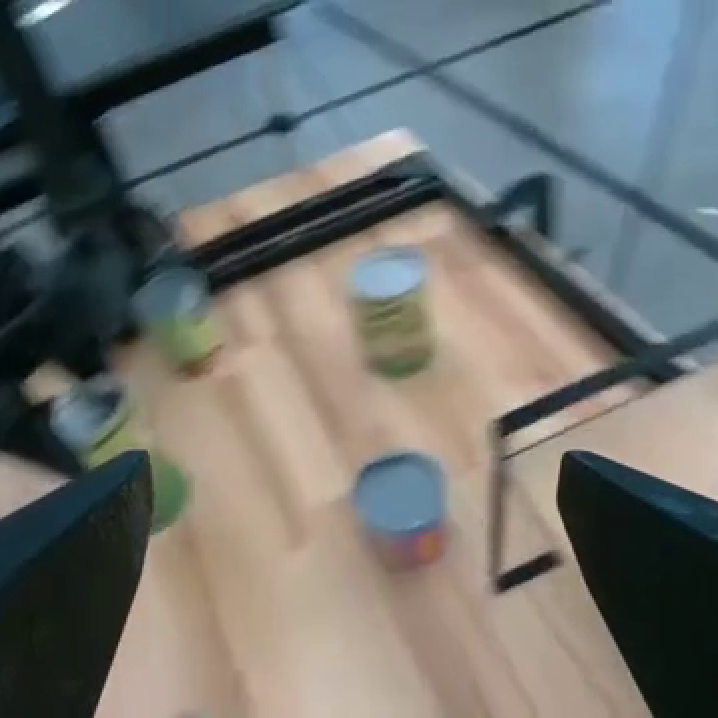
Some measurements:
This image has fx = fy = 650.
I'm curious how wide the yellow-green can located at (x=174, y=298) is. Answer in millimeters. 64 mm
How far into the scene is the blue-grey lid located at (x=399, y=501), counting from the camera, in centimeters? 44.4 cm
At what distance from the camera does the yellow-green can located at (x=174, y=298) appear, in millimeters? 608 mm
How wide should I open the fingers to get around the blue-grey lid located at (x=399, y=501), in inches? 2.4 in
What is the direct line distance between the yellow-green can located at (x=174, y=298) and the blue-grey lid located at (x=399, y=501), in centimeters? 29.2 cm
